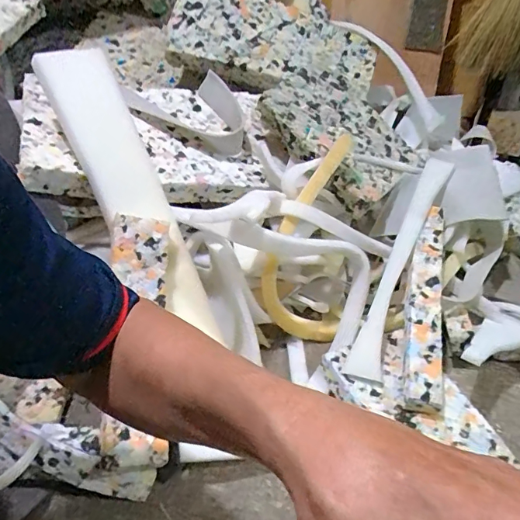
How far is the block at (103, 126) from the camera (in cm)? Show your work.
Edges: (63, 50), (143, 217)
Real size ≈ 25.2 cm
Size in pixels = √((143 - 63)² + (217 - 50)²) = 185 px
Focal length ≈ 450 px
Depth = focal length · real size / size in pixels = 450 · 25.2 / 185 = 61.3 cm
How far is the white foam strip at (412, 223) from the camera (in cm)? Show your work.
Edges: (436, 158), (360, 378)
Real size ≈ 35.0 cm
Size in pixels = √((436 - 360)² + (378 - 158)²) = 233 px
Depth = focal length · real size / size in pixels = 450 · 35.0 / 233 = 67.6 cm
